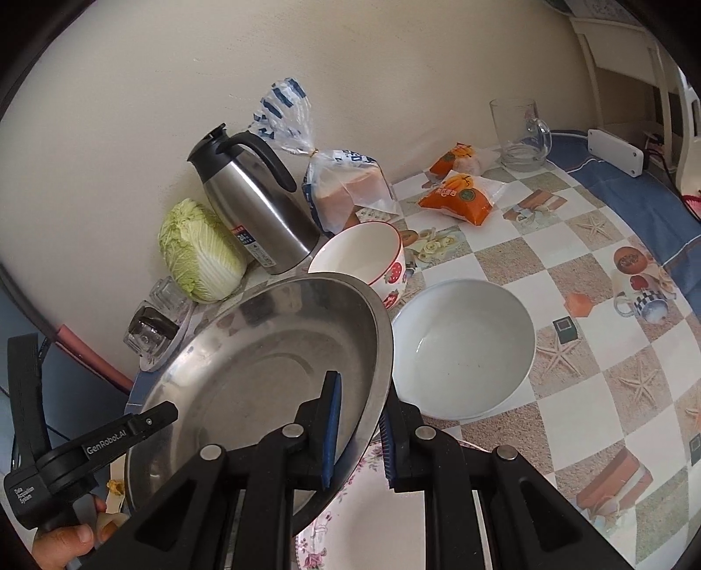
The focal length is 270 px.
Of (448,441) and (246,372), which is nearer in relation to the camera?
(448,441)

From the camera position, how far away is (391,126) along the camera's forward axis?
40.5cm

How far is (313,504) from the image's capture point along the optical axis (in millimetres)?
77

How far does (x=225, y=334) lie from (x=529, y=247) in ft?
1.086

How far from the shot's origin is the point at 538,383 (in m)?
0.175

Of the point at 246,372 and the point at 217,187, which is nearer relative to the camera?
the point at 246,372

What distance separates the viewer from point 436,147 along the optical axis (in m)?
0.432

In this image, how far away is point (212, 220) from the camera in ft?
1.398

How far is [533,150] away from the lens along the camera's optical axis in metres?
0.311

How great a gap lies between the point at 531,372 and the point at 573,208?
23.6 centimetres

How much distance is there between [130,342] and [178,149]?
50.4 centimetres

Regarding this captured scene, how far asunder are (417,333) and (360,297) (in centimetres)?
8.3

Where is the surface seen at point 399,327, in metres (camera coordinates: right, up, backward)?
(0.035, -0.015, -0.211)

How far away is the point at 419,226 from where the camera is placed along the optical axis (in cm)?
35.9

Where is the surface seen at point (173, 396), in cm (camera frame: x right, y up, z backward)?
(-16.5, -7.9, -19.5)

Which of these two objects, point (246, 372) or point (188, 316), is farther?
point (188, 316)

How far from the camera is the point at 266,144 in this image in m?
0.314

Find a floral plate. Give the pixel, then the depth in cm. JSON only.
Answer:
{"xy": [363, 517], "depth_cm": 16.8}

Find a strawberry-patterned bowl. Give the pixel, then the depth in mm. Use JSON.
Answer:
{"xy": [363, 259], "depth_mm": 342}

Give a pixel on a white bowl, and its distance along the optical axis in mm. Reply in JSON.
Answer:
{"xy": [463, 350], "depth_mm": 212}
